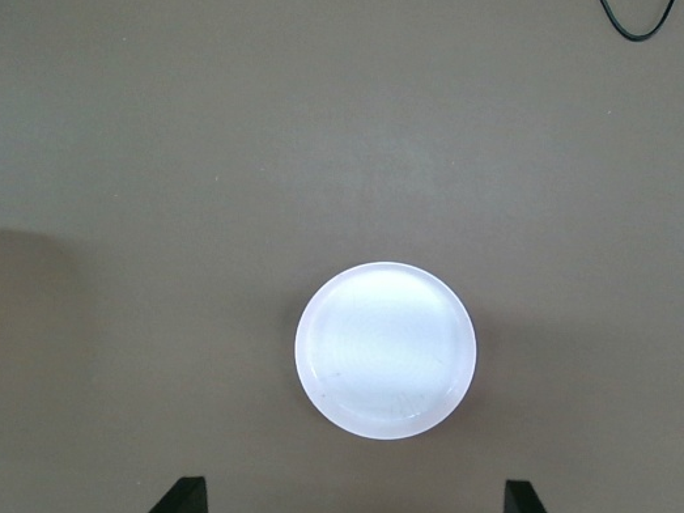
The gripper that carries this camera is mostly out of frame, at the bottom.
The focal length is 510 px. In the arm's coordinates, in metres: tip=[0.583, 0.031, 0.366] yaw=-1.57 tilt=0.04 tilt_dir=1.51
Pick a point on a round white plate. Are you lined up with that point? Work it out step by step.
Round white plate: pixel (386, 335)
Where the gripper would land: (395, 326)
Error right in the picture ≈ -0.010 m
Error up in the picture ≈ -0.010 m
Picture right, in the arm's axes = (cos(yaw), sin(yaw)) = (cos(-1.57), sin(-1.57)) = (0.001, -1.000)
Picture up, in the arm's axes = (-sin(yaw), cos(yaw)) = (1.000, 0.001)
Move = error right × picture right + error up × picture up = -0.010 × (0.001, -1.000) + (-0.010) × (1.000, 0.001) = (-0.010, 0.010) m
Goal = tip + move = (0.583, 0.031) + (-0.010, 0.010) = (0.573, 0.041) m
Distance to move = √((-0.010)² + 0.010²) = 0.014 m
Lined up (within 0.02 m)? 0.014 < 0.02, so yes
